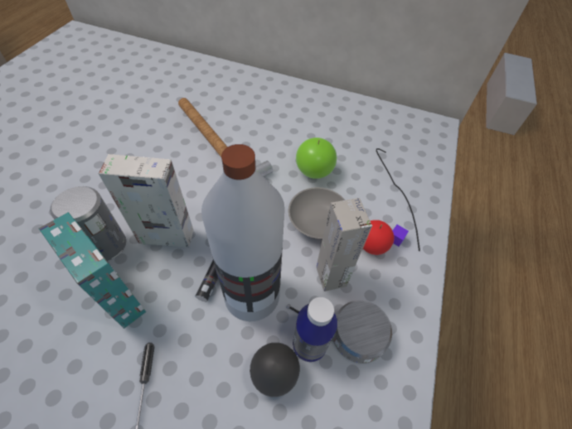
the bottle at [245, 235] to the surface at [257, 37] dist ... 70.8 centimetres.
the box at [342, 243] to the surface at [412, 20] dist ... 55.7 centimetres.
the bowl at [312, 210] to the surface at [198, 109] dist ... 38.1 centimetres.
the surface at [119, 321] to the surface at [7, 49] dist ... 234.7 centimetres.
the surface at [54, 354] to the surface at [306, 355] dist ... 35.2 centimetres.
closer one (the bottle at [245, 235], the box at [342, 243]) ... The bottle.
